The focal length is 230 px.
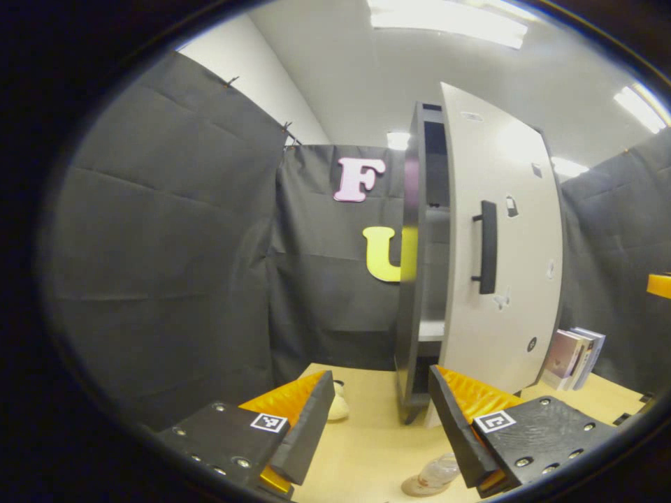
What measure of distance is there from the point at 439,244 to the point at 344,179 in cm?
24.1

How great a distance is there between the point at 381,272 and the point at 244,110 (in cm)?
37.6

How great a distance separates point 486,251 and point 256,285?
0.28 m

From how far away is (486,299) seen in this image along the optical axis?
94 mm

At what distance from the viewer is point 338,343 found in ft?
0.93

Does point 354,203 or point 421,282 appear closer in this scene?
point 421,282

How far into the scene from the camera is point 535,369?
0.09m

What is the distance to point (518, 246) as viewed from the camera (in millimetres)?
95

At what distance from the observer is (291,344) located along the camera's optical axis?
292 millimetres

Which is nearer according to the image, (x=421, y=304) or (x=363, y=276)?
(x=421, y=304)

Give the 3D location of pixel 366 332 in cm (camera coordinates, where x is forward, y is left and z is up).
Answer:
(28.2, -3.9, -12.5)

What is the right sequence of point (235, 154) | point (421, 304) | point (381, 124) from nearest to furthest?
point (421, 304)
point (235, 154)
point (381, 124)

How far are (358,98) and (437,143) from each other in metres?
0.73

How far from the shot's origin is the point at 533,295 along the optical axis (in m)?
0.10

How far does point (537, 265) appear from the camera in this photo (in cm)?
9.6

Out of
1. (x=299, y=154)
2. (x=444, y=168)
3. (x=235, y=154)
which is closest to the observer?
(x=444, y=168)

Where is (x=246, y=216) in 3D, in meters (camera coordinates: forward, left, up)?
(0.299, 0.129, 0.055)

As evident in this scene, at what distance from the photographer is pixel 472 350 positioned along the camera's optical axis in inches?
3.65

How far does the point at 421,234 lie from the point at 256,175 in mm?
294

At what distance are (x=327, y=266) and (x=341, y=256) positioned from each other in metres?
0.03

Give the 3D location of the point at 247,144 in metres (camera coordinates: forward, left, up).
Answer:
(0.301, 0.149, 0.191)

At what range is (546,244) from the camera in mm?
97
